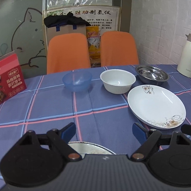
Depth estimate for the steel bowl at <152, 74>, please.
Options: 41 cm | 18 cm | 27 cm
41 cm
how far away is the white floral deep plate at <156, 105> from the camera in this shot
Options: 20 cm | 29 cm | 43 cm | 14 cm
29 cm
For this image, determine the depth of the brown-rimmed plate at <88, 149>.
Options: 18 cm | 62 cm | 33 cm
18 cm
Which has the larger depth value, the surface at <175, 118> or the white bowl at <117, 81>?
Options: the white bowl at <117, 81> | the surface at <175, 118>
the white bowl at <117, 81>
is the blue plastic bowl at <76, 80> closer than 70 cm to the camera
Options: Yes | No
Yes
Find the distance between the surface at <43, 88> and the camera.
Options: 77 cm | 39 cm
39 cm
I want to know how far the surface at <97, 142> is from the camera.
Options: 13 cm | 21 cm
21 cm
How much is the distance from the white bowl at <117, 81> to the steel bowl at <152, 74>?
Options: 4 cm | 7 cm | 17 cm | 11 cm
17 cm
